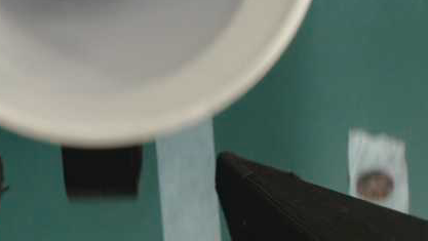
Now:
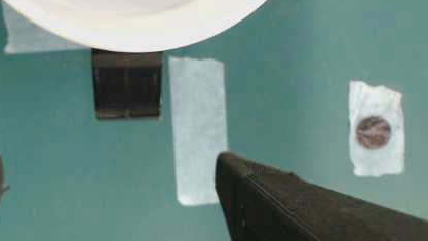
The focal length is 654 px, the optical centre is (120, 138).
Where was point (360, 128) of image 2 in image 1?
[361, 184]
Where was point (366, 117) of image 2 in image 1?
[367, 171]
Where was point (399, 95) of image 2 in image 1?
[402, 146]
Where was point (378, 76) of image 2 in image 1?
[378, 125]
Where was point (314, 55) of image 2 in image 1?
[309, 105]
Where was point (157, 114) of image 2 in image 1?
[135, 197]
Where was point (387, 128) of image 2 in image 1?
[389, 182]
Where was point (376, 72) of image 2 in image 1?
[376, 122]
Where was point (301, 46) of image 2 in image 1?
[295, 96]
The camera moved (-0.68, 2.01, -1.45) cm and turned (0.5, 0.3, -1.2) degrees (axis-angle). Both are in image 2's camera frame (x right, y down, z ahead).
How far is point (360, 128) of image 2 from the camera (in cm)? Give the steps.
Match in image 1: (361, 184)
Lens distortion: small
With the camera's turn undone = (361, 184) rotated by (-0.5, -0.3, 1.2) degrees = (356, 195)
Disparity in y = 195 - 128 = 67 px
Pixels from centre = 195 - 138 = 57 px
Depth = (focal length * move down - pixels from centre * move ahead) / disparity = (654 * 2.01 - 57 * (-1.45)) / 67 = (1314.54 - (-82.65)) / 67 = 1397.19 / 67 = 20.9 cm
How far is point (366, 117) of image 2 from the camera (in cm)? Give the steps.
Match in image 1: (367, 171)
Lens distortion: small
With the camera's turn undone = (367, 171) rotated by (-0.5, -0.3, 1.2) degrees = (362, 182)
Disparity in y = 182 - 117 = 65 px
Pixels from centre = 182 - 138 = 44 px
Depth = (focal length * move down - pixels from centre * move ahead) / disparity = (654 * 2.01 - 44 * (-1.45)) / 65 = (1314.54 - (-63.8)) / 65 = 1378.34 / 65 = 21.2 cm
